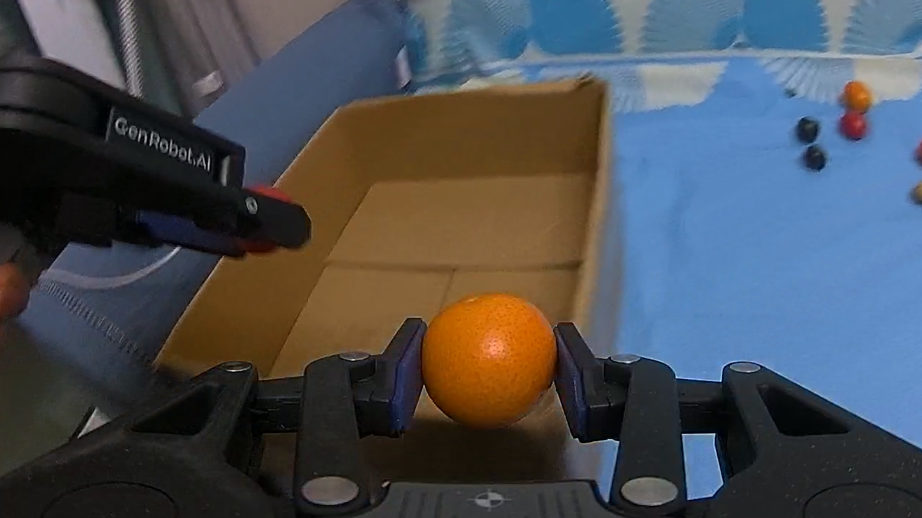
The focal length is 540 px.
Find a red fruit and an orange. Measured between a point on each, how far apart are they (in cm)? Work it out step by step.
Red fruit: at (852, 122), depth ~ 49.6 cm
Orange: at (490, 348), depth ~ 12.0 cm
Gap across the image ~ 41.6 cm
Depth gap = 49.6 - 12.0 = 37.6 cm
Straight-line distance = sqrt(gap across the image**2 + depth gap**2) = sqrt(41.6**2 + 37.6**2) = 56.1 cm
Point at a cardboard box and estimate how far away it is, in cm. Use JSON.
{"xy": [433, 201], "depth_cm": 55.7}
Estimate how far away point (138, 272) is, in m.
0.363
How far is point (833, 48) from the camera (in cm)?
63.1
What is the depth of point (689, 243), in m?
0.466
